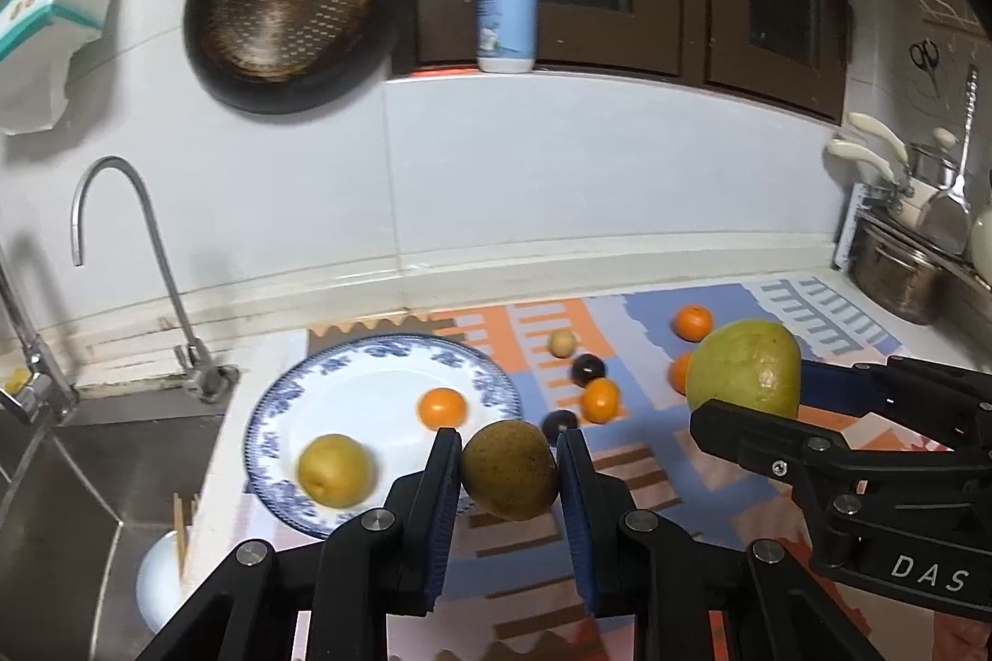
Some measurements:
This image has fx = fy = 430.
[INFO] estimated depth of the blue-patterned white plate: 34.8 cm
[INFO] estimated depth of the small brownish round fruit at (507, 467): 10.3 cm
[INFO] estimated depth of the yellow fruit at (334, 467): 23.3 cm
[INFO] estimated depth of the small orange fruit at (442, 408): 29.9 cm
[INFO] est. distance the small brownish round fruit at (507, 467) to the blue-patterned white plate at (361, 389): 27.5 cm
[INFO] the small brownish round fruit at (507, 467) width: 2.5 cm
